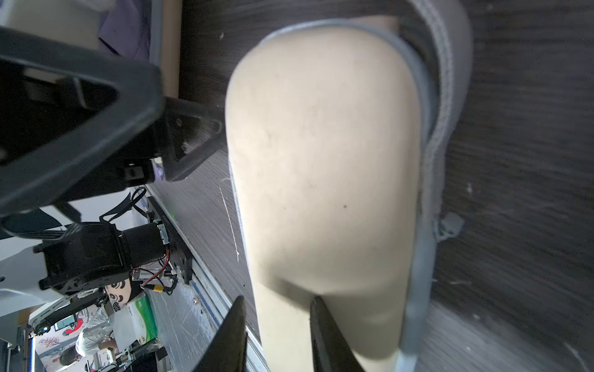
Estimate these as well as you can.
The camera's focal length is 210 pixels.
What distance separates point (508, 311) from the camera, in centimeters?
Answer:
The distance from the camera to point (508, 311) is 8.0 cm.
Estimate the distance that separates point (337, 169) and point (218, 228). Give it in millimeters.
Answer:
Point (337, 169) and point (218, 228) sit about 217 mm from each other.
